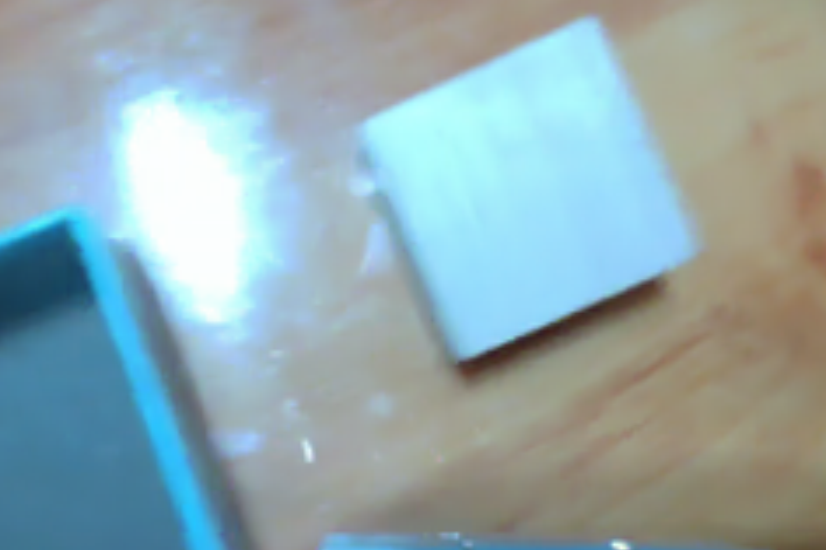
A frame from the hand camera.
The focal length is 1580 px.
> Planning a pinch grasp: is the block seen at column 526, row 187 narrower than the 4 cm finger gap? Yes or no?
no
